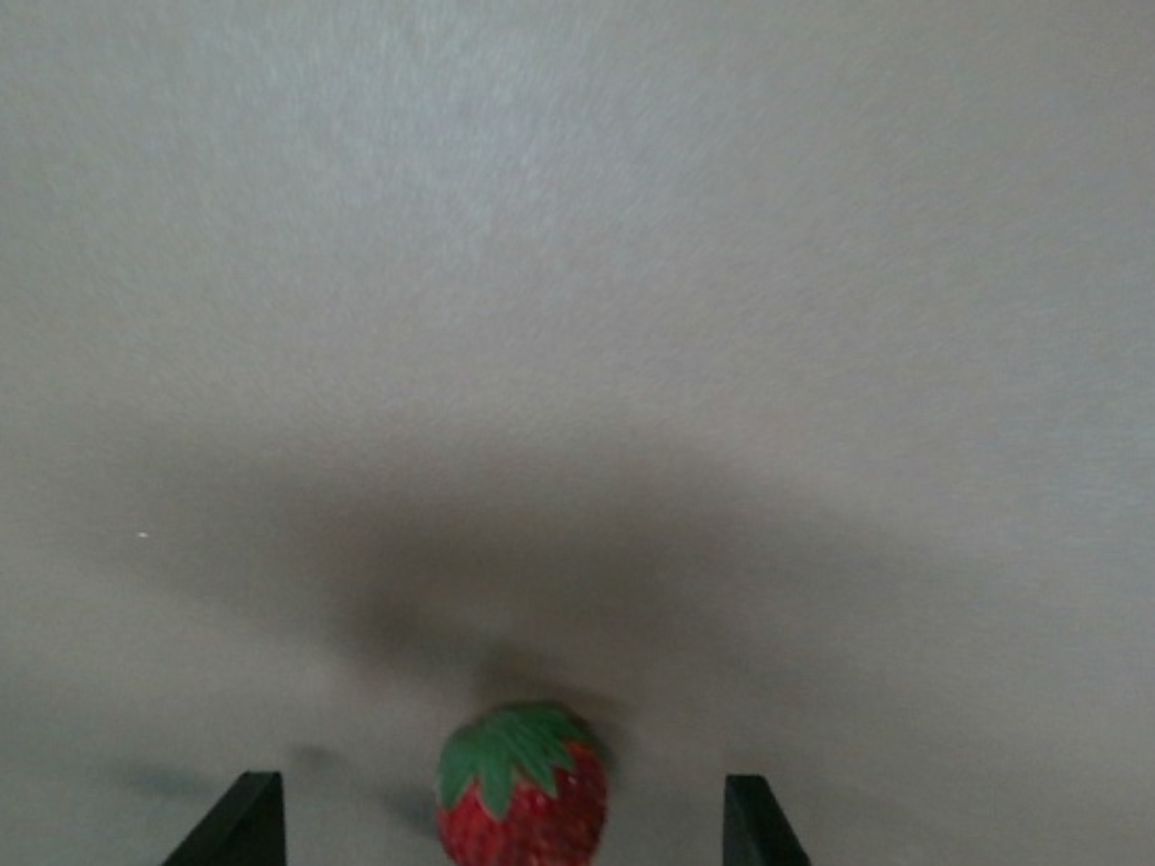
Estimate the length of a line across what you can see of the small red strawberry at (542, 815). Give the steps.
Physical size ≈ 3.1 cm
Opposite edges: (439, 815), (604, 815)
Size in pixels = 604 - 439 = 165 px
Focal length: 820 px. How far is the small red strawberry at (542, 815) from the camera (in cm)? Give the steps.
Depth = focal length · physical size / size in pixels = 820 · 3.1 / 165 = 15.4 cm
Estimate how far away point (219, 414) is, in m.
0.149
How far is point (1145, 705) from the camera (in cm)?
16.9
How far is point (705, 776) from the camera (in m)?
0.167
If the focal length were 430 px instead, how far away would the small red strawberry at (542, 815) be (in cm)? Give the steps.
Depth = focal length · physical size / size in pixels = 430 · 3.1 / 165 = 8.1 cm
